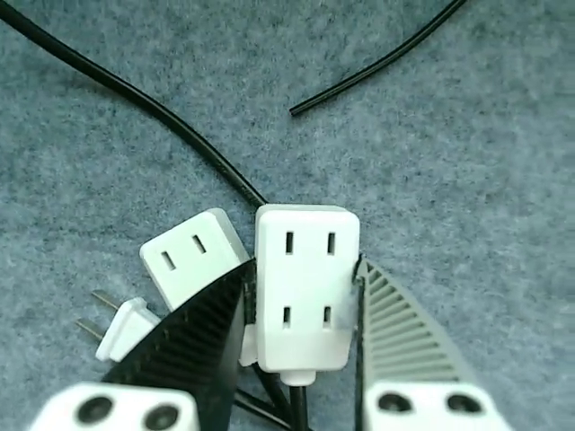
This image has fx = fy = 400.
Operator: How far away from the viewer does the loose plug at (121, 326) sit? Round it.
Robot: ~15 centimetres
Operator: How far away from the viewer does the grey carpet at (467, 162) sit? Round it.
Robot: ~14 centimetres
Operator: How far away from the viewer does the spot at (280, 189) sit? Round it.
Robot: ~15 centimetres
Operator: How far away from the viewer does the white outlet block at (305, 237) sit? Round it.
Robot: ~12 centimetres
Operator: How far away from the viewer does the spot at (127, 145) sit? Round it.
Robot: ~15 centimetres
